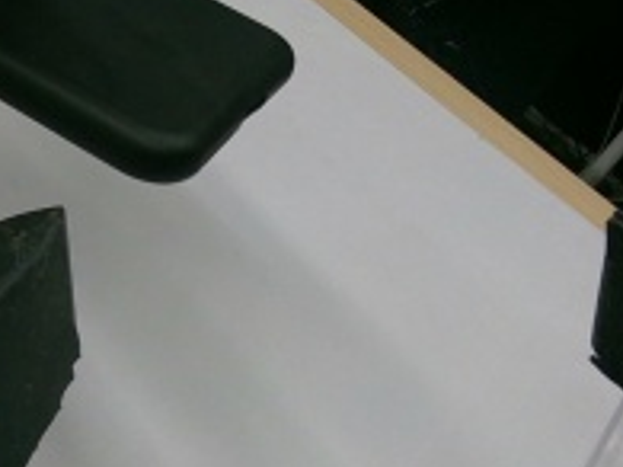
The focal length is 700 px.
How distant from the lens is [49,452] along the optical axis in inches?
7.81

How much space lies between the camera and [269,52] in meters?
0.180

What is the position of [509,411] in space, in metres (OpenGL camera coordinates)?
(0.081, -0.072, -0.292)

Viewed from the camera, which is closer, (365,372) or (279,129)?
(365,372)

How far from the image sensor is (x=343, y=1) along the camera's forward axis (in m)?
0.588

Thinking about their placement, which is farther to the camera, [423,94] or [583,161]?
[583,161]

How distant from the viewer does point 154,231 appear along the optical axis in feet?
0.909

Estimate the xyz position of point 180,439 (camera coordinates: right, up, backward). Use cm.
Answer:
(-4.1, -6.5, -21.9)

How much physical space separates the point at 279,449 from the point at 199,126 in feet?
0.422

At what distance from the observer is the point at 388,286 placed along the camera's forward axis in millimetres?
314

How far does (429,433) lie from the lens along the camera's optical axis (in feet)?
0.871

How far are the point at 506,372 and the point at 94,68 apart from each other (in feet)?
0.751

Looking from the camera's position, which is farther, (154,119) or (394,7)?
(394,7)

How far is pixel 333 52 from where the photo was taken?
460 millimetres

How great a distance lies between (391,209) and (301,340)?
0.371ft

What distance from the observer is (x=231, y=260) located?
0.933 feet

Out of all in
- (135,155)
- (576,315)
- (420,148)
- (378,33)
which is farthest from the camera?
(378,33)

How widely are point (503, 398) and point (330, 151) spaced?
0.153 m

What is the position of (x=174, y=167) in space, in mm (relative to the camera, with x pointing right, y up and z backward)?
(-28, 13, -139)

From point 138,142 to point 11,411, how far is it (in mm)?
72

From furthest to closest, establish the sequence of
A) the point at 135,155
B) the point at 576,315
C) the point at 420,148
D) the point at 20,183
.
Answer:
the point at 420,148 → the point at 576,315 → the point at 20,183 → the point at 135,155

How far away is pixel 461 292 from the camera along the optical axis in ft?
1.098

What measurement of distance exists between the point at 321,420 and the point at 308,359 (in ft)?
0.082
